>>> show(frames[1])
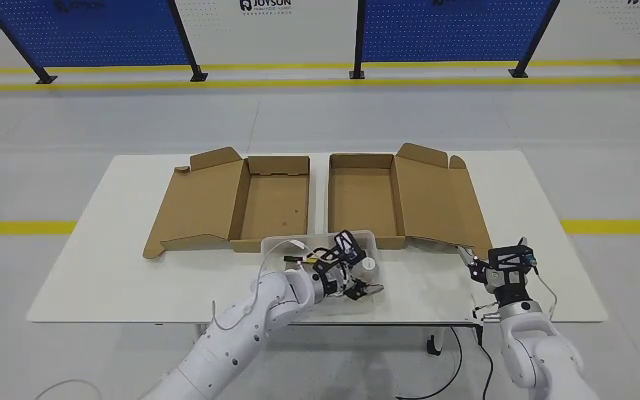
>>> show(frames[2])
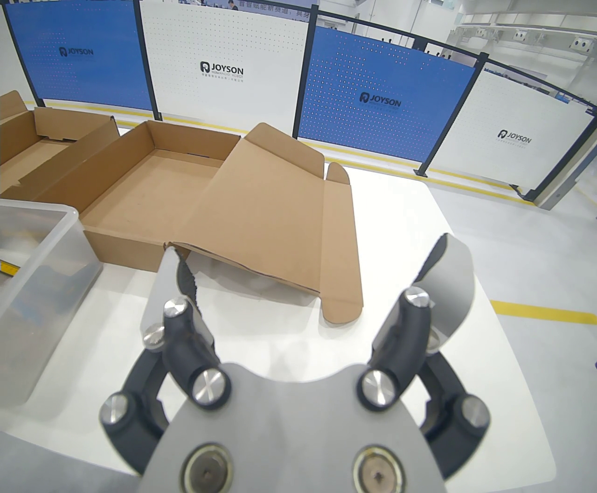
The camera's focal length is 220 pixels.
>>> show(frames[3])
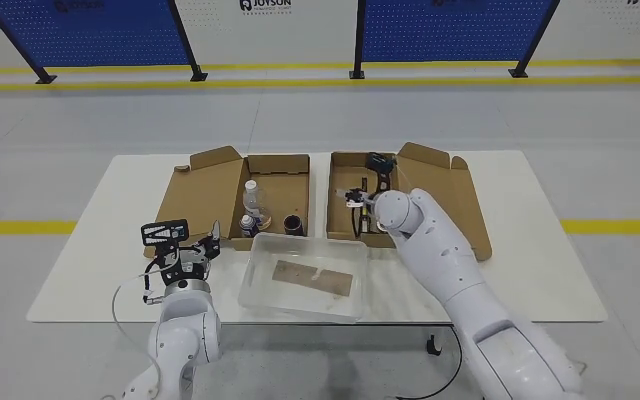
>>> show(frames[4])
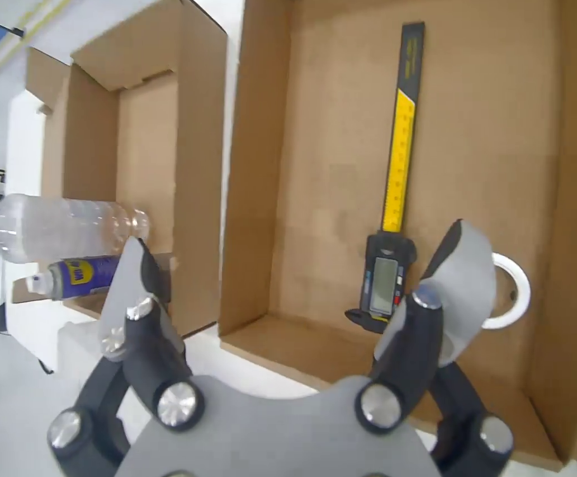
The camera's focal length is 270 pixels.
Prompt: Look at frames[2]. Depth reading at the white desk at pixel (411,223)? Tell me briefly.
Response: 1.5 feet or so.

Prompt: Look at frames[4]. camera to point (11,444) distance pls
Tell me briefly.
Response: Looks like 8.5 feet.

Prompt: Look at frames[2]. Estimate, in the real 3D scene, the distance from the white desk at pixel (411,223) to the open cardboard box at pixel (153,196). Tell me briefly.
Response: Estimated: 1.7 feet.

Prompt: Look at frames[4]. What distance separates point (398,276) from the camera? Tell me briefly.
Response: Roughly 0.6 feet from the viewpoint.

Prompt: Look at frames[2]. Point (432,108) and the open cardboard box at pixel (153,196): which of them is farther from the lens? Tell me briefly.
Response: That's point (432,108).

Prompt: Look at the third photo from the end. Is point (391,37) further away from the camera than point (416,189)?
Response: yes

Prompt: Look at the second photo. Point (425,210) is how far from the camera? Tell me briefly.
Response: Estimated at 1.7 feet.

